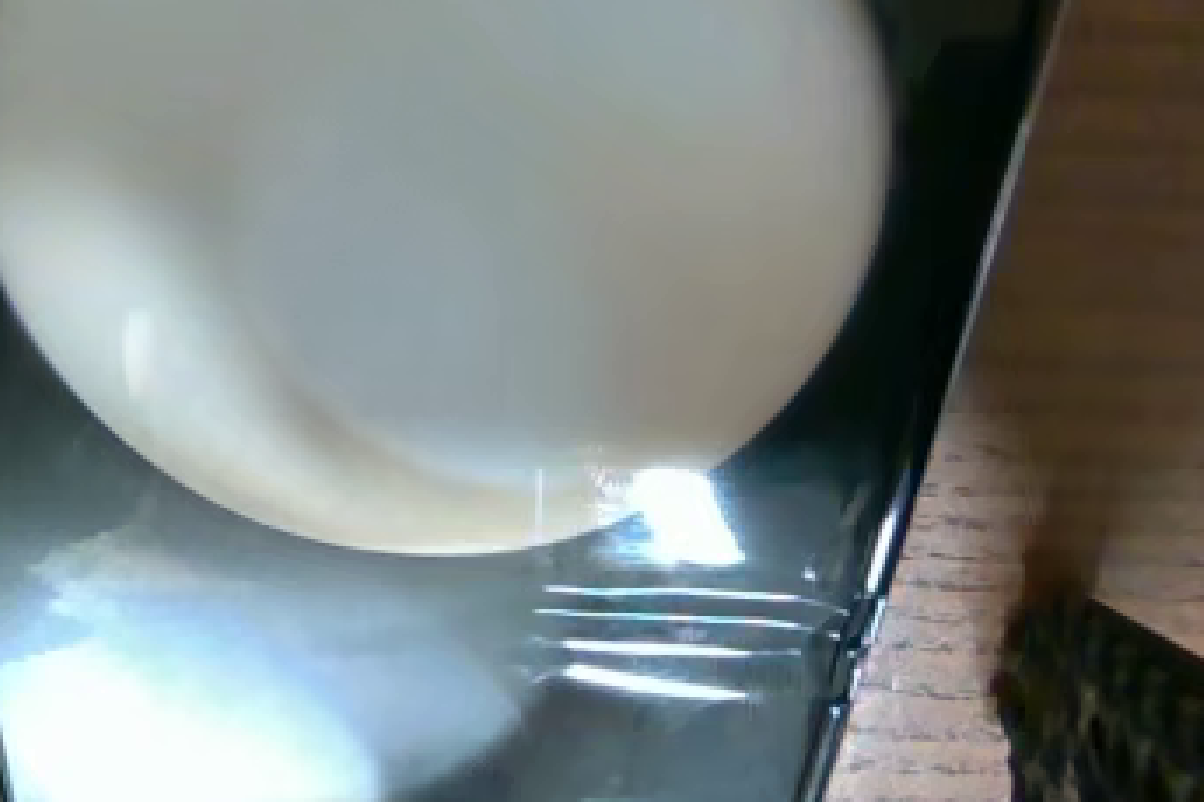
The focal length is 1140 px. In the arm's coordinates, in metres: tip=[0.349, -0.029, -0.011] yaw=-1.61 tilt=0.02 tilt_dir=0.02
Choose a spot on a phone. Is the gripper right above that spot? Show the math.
Phone: pixel (554, 698)
Where the gripper would land: (462, 663)
Gap right in the image: about 0.007 m
Gap up in the image: about 0.002 m
Image right, in the arm's axes = (cos(yaw), sin(yaw)) = (cos(-1.61), sin(-1.61)) = (-0.039, -0.999)
Image up, in the arm's axes = (-sin(yaw), cos(yaw)) = (0.999, -0.039)
Move = gap right * image right + gap up * image up = 0.007 * (-0.039, -0.999) + 0.002 * (0.999, -0.039) = (0.002, -0.007) m
Goal = tip + move = (0.349, -0.029) + (0.002, -0.007) = (0.351, -0.036) m
Distance to move = sqrt(0.002^2 + (-0.007)^2) = 0.007 m
Lined up (within 0.02 m)? 0.007 < 0.02, so yes
